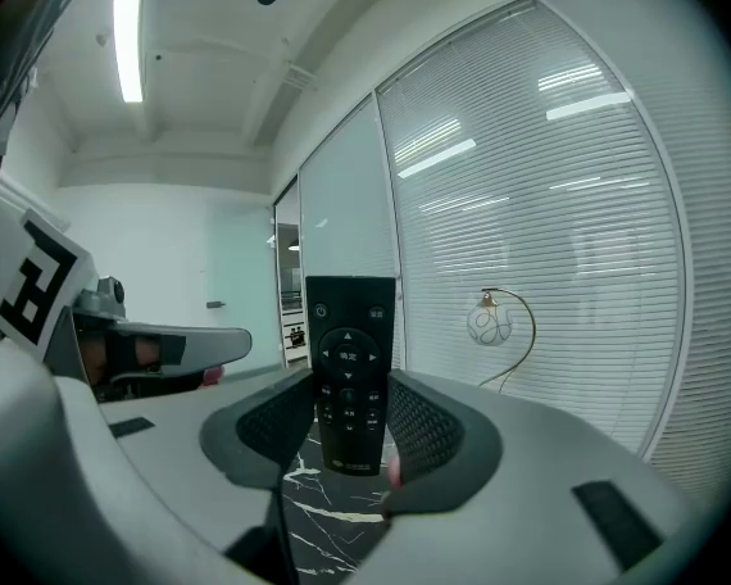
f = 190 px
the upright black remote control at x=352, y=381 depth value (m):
0.1
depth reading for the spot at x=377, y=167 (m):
1.0
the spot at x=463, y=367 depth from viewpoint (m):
0.7
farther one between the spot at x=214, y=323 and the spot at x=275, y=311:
spot at x=275, y=311
